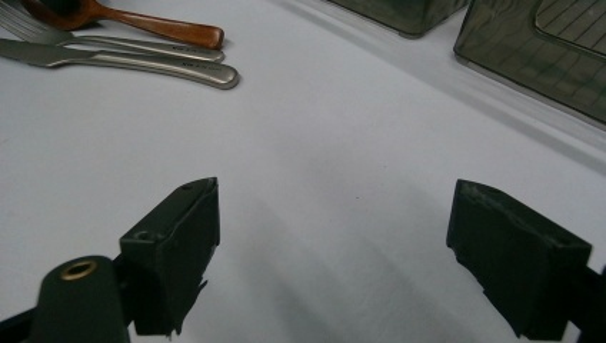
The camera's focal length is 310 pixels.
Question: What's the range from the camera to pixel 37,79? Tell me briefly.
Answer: Seen from the camera, pixel 37,79 lies at a depth of 8.4 in.

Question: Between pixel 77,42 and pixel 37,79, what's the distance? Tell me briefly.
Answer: The distance from pixel 77,42 to pixel 37,79 is 1.7 in.

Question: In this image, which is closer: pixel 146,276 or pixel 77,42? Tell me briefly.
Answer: Looking at pixel 146,276 and pixel 77,42, the camera sits closer to pixel 146,276.

